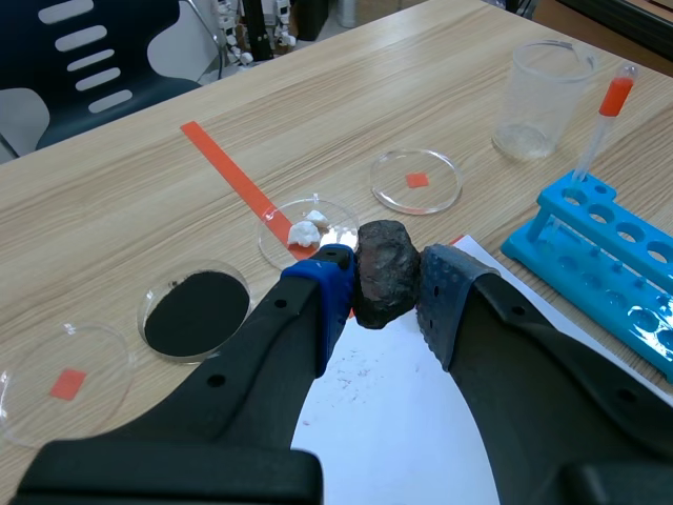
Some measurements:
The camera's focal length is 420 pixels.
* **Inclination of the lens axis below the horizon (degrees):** 52
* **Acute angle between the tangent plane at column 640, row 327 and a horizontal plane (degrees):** 2
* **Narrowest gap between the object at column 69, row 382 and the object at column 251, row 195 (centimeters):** 17.8
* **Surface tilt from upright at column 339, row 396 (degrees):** 90
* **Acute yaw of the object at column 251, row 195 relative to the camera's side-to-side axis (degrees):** 53
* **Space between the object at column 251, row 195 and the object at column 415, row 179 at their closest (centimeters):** 12.2
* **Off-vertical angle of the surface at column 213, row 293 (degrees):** 88
